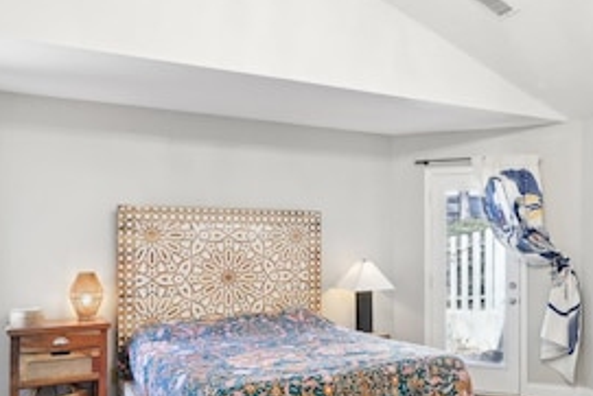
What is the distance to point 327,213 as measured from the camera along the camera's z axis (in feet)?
18.4

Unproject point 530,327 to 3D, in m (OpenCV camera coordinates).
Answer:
(2.17, 1.20, 5.12)

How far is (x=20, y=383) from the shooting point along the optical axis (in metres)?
4.05

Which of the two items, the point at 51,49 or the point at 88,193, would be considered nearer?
the point at 51,49

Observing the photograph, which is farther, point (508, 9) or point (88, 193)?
point (88, 193)

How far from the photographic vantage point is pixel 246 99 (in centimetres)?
455

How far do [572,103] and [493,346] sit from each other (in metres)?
2.30

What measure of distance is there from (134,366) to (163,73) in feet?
6.52

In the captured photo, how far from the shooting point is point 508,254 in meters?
5.34

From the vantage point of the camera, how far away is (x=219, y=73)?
391cm

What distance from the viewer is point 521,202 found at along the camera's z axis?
199 inches

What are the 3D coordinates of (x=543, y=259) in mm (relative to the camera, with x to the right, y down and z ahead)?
(2242, 561, 5048)

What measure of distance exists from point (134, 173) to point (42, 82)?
98 centimetres

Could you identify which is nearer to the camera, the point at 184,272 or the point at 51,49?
the point at 51,49

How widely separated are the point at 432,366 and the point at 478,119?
2643 millimetres

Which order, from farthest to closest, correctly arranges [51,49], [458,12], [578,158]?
1. [578,158]
2. [458,12]
3. [51,49]

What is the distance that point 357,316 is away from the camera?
5296 millimetres

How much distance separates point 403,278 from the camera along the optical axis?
18.8ft

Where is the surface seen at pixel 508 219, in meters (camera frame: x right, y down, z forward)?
(1.92, 0.21, 5.09)

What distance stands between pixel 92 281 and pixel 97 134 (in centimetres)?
116

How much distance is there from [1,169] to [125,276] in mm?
1147

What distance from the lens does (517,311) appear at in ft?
17.1

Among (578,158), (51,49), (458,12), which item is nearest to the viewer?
(51,49)
